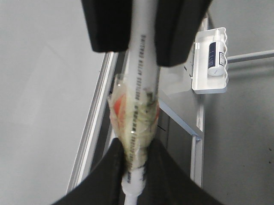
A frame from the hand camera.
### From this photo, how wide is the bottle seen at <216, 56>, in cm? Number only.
3.8

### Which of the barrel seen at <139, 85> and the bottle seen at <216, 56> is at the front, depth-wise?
barrel

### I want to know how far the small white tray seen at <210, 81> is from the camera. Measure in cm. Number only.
55.3

